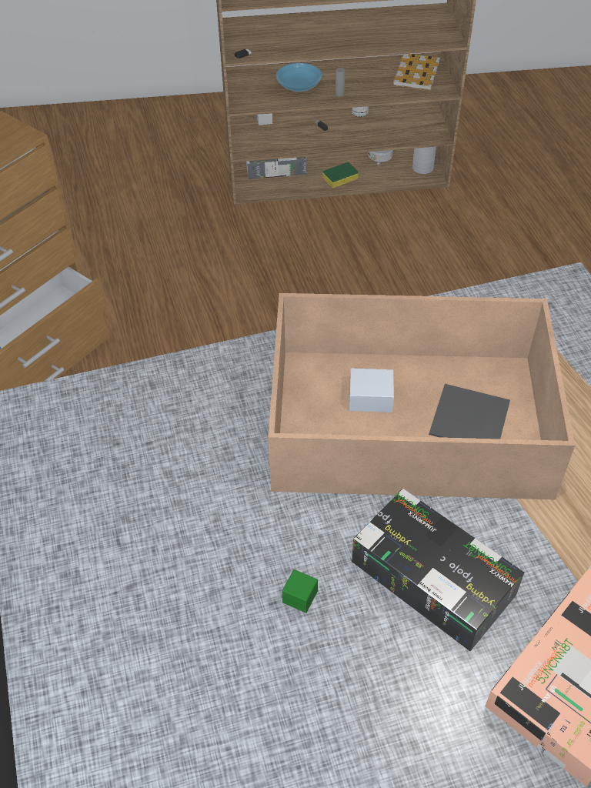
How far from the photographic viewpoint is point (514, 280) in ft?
4.949

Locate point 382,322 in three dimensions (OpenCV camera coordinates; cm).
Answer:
(12.7, -10.5, 134.7)

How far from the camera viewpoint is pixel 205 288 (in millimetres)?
2763

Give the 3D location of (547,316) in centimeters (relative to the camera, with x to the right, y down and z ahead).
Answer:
(35.1, -10.8, 128.5)

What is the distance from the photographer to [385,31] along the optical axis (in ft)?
9.013

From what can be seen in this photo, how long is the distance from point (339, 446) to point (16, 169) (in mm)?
1340

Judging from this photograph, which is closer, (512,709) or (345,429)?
(512,709)

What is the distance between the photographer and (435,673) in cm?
107.9

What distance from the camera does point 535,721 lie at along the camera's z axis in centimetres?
99.6

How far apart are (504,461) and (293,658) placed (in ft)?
1.180

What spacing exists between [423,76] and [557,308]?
5.365ft

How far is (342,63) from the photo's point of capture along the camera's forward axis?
9.655ft

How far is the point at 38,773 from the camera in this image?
1.010m

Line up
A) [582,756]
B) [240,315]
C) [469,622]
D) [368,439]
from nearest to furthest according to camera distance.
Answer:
[582,756] < [469,622] < [368,439] < [240,315]

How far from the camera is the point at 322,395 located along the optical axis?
135.0 centimetres

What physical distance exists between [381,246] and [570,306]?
4.778 feet

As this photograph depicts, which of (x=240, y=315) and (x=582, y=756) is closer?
(x=582, y=756)
